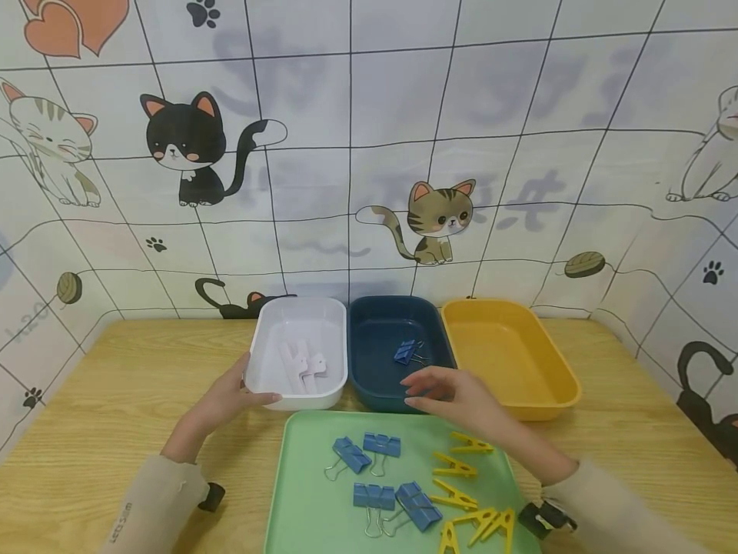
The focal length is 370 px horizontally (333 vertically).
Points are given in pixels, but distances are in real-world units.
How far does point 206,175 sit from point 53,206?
268 mm

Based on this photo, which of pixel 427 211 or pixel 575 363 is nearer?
pixel 427 211

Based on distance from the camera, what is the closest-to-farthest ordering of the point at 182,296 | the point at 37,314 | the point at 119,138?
the point at 119,138 < the point at 37,314 < the point at 182,296

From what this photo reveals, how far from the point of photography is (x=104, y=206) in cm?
50.9

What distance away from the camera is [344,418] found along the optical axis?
1.810ft

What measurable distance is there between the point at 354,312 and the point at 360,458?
29.5 centimetres

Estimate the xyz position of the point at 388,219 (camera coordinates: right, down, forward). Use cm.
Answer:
(3.0, -10.3, 60.3)

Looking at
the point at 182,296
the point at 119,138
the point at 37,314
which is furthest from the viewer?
the point at 182,296

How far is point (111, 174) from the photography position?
1.546 feet

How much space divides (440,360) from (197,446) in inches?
15.58

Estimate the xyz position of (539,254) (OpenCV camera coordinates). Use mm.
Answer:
(291, -44, 683)

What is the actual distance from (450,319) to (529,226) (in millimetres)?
220

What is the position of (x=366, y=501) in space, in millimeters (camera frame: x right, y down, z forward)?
(-5, 303, 448)

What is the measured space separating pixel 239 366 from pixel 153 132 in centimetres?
37.6

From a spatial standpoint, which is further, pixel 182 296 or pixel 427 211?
pixel 182 296

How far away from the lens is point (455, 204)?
1.965 feet

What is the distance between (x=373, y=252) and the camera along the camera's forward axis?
0.636 meters

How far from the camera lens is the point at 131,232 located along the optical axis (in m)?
0.546

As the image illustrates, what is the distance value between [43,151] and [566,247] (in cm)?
82.3

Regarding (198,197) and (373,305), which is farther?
(373,305)

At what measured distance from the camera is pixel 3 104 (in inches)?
15.64

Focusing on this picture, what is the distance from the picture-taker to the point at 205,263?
1.981 feet

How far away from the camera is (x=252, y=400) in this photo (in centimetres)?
48.3
